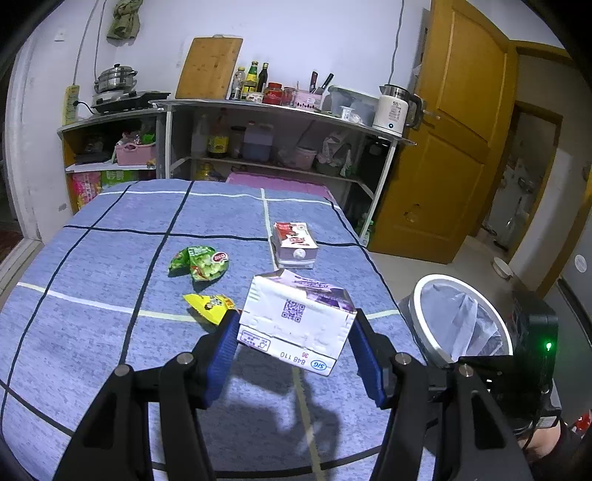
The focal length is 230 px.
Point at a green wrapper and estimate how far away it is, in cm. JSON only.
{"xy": [208, 264], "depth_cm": 25.1}
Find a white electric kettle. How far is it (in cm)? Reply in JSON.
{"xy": [393, 102], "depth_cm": 74.3}
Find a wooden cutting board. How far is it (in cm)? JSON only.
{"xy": [208, 69], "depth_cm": 88.4}
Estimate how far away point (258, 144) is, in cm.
110.3
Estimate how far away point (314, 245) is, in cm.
30.1
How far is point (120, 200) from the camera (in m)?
0.369
